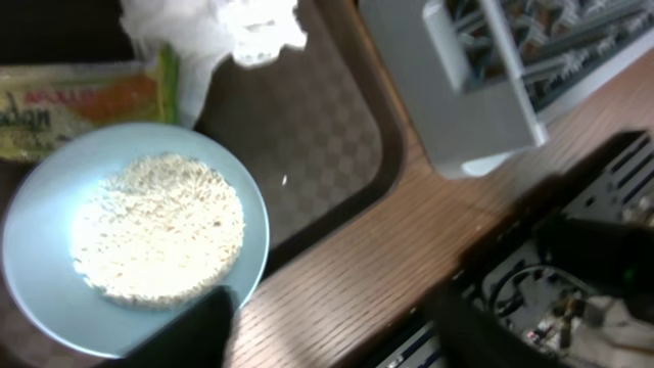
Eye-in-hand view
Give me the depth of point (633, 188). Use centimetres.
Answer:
36.5 centimetres
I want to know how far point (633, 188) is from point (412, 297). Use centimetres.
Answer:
29.3 centimetres
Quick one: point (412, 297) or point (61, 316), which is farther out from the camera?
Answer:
Point (412, 297)
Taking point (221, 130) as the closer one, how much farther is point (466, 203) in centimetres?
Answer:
8.0 centimetres
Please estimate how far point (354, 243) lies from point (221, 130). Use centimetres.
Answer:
13.1 centimetres
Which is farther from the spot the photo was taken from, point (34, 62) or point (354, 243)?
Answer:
Point (354, 243)
